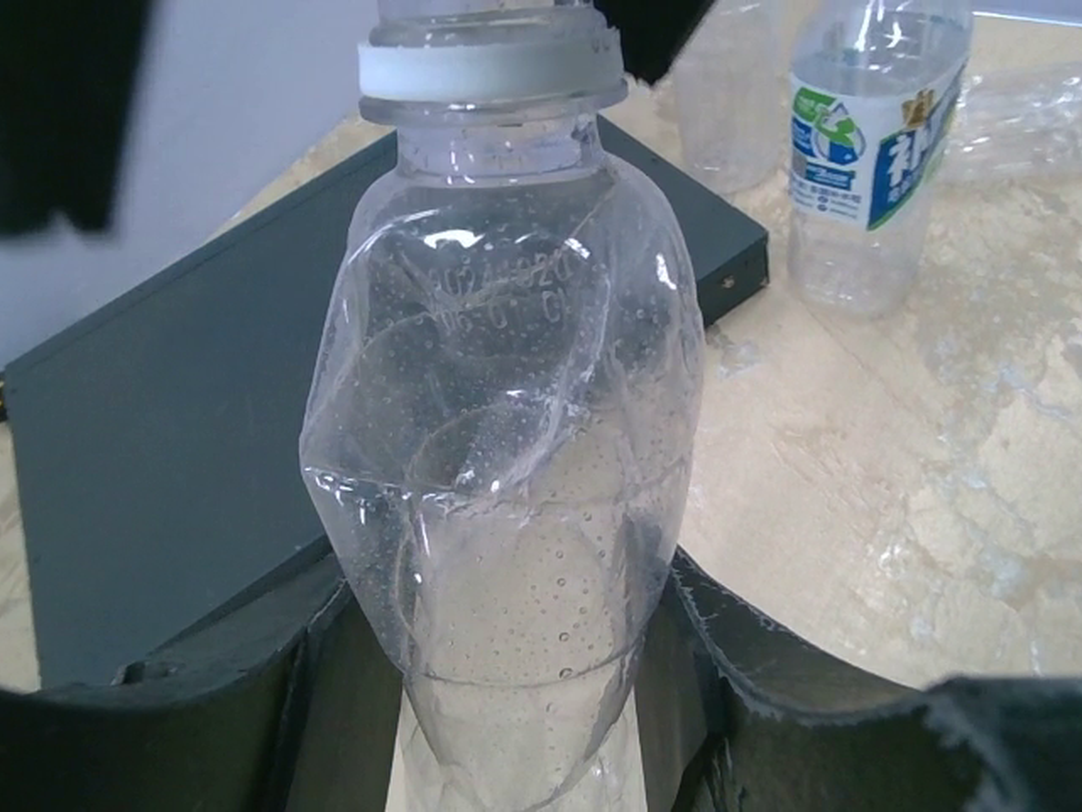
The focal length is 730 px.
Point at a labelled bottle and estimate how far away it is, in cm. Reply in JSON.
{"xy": [866, 153], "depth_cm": 31.8}
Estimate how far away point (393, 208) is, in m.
0.086
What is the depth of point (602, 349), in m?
0.083
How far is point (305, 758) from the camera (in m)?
0.078
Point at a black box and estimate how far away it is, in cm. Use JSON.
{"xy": [171, 459], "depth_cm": 41.9}
